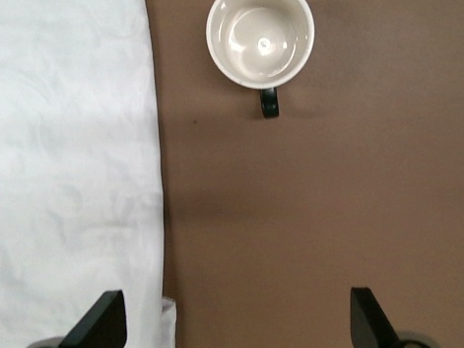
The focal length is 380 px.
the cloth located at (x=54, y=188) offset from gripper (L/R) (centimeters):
23.5 left
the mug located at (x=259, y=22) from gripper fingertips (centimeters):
31.7
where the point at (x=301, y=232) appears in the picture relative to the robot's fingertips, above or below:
above
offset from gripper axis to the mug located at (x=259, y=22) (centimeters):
0.9 right, then 17.4 up
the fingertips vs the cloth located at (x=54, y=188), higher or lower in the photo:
lower
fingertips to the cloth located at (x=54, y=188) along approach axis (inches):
11.4
